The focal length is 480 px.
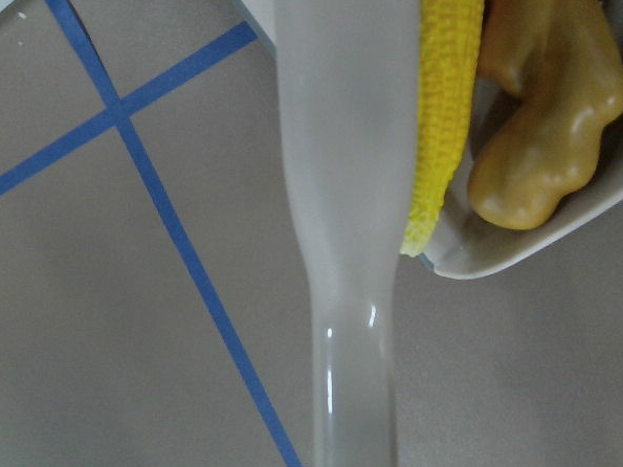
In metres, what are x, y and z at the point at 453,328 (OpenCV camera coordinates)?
(0.071, 0.047, 0.240)

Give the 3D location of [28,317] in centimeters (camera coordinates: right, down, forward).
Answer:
(-18.8, 5.6, 32.1)

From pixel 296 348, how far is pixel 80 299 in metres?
0.144

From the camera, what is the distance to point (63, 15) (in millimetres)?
258

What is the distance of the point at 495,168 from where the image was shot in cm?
16.4

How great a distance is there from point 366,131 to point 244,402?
226 millimetres

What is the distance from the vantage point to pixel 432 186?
0.140 metres

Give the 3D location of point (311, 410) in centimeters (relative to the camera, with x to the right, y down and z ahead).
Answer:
(0.0, 10.1, 27.6)

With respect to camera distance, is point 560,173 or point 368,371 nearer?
point 368,371

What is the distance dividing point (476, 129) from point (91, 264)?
0.233m

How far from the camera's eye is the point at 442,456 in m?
0.259

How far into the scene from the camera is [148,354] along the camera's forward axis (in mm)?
301

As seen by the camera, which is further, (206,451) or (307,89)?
(206,451)

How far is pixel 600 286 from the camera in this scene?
0.709 ft

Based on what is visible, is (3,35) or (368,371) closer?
(368,371)

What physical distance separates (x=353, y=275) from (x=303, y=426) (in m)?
0.197

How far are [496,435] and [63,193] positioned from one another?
0.907 feet

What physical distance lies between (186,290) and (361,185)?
0.197 meters

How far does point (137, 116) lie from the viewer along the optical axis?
26.1 cm

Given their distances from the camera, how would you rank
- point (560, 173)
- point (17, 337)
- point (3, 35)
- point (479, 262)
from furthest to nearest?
point (17, 337), point (3, 35), point (479, 262), point (560, 173)

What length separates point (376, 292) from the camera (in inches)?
4.56

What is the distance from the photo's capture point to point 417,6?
0.112 meters

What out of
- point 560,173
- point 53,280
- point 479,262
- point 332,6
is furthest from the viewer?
point 53,280
